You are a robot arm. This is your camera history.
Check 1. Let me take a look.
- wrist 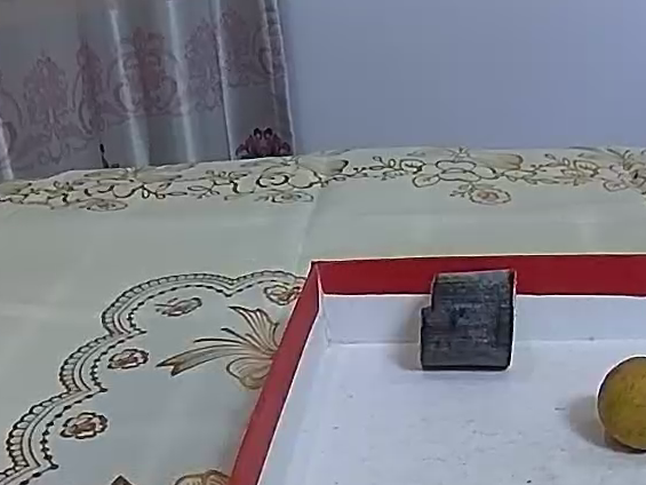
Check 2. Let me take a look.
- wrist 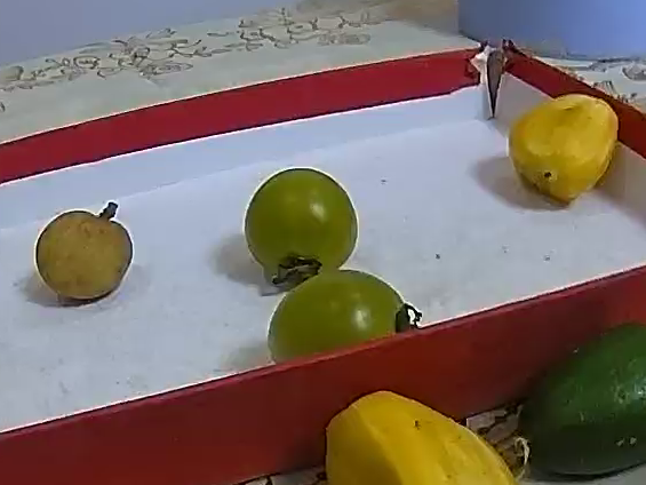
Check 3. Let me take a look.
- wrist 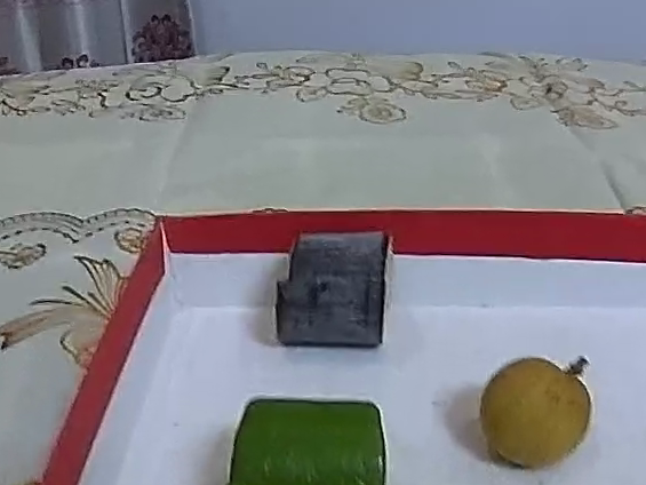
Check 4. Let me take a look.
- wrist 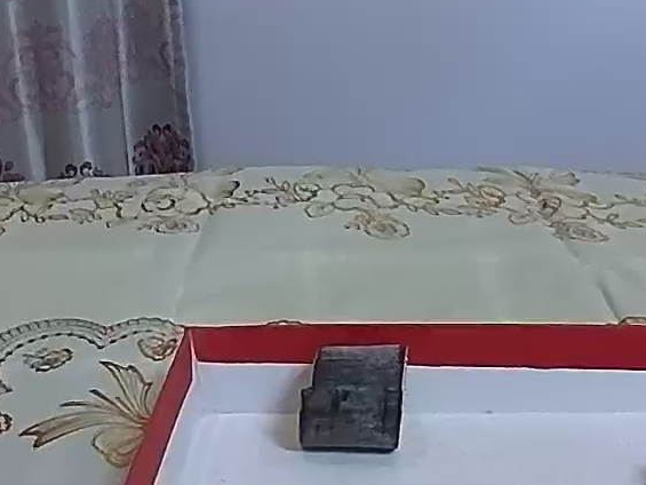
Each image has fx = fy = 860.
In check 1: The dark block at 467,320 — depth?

296 mm

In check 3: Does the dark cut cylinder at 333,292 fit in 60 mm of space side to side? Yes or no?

Yes

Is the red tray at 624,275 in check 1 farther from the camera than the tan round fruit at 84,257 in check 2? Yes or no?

Yes

